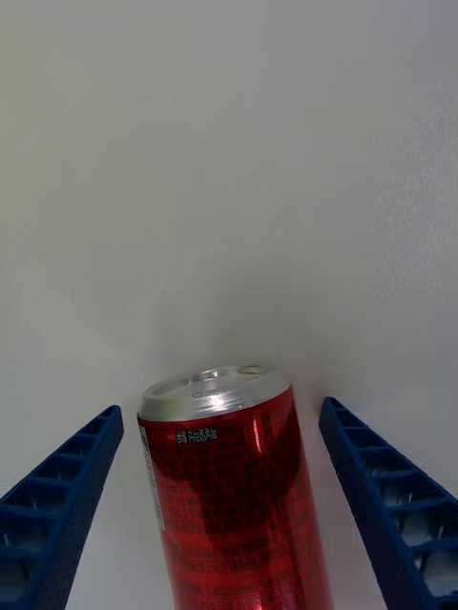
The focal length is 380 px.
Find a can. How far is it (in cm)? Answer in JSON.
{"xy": [229, 479], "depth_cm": 10.0}
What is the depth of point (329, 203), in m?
0.13
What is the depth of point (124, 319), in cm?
16.9
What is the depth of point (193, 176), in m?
0.15
